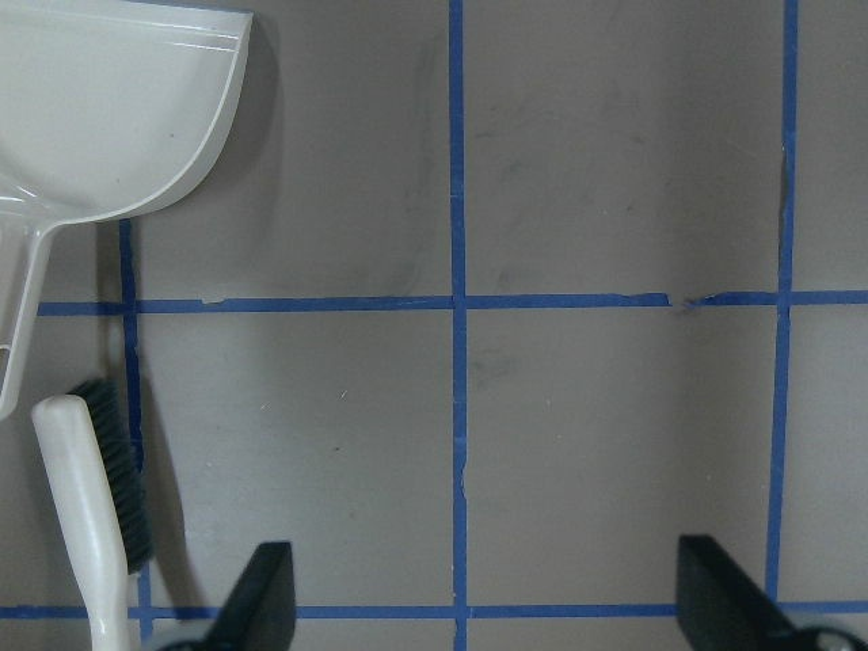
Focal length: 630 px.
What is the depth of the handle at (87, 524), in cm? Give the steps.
Actual size ≈ 3.4 cm
Edges: (63, 531), (115, 517)
Size in the image = sqrt((115 - 63)^2 + (531 - 517)^2) = 54 px
Distance = focal length * actual size / size in the image = 630 * 3.4 / 54 = 39.7 cm
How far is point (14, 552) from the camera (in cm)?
48.4
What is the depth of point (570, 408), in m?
0.469
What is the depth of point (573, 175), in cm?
45.2
